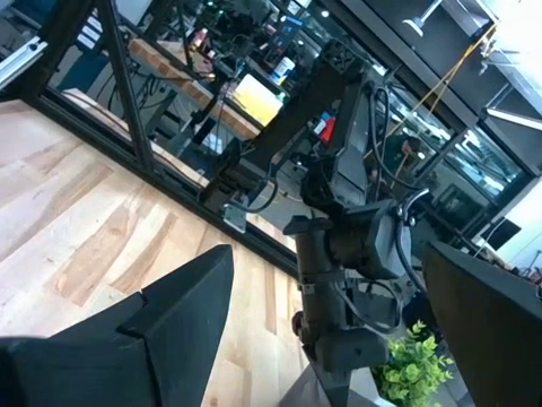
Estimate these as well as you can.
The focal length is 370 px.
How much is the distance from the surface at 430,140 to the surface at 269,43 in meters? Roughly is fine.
2.2 m

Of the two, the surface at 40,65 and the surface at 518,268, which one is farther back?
the surface at 518,268

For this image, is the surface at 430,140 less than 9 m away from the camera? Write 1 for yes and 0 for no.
1

